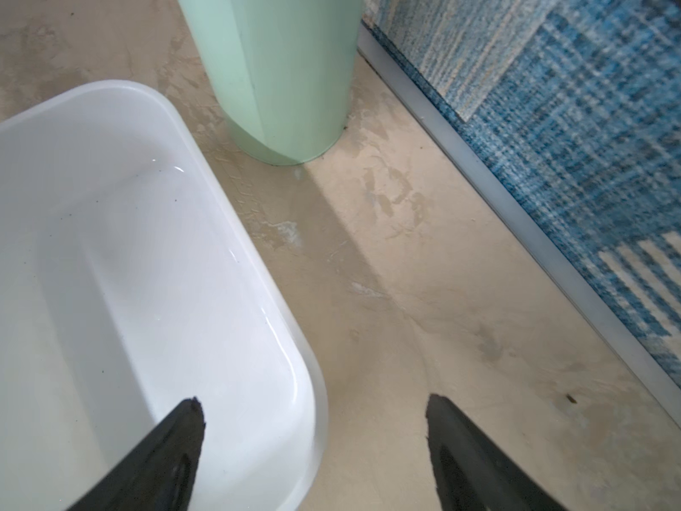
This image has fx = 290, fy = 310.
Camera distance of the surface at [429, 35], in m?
Maybe 0.259 m.
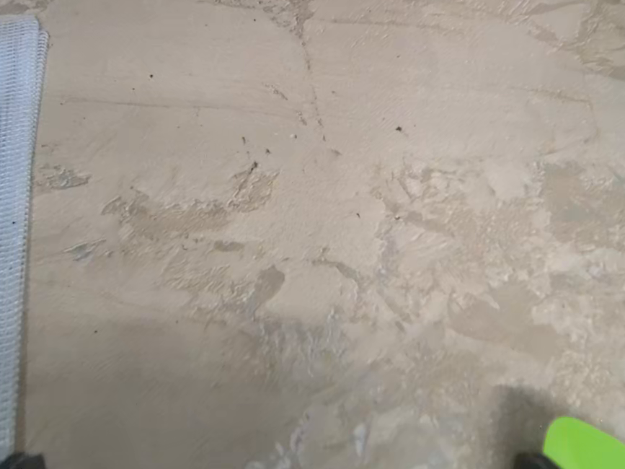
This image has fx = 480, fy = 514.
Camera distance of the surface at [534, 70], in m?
Maybe 0.238 m.
